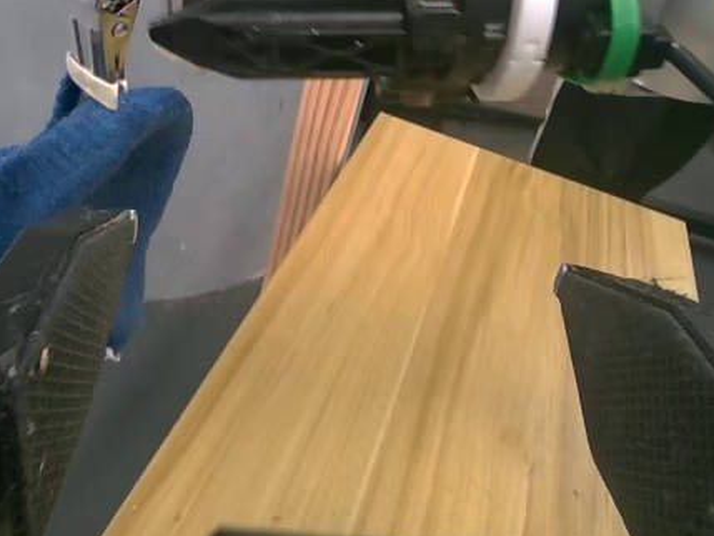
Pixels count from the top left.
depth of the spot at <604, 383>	3.8 inches.
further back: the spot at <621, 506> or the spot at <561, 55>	The spot at <561, 55>.
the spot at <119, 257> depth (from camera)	3.8 inches.
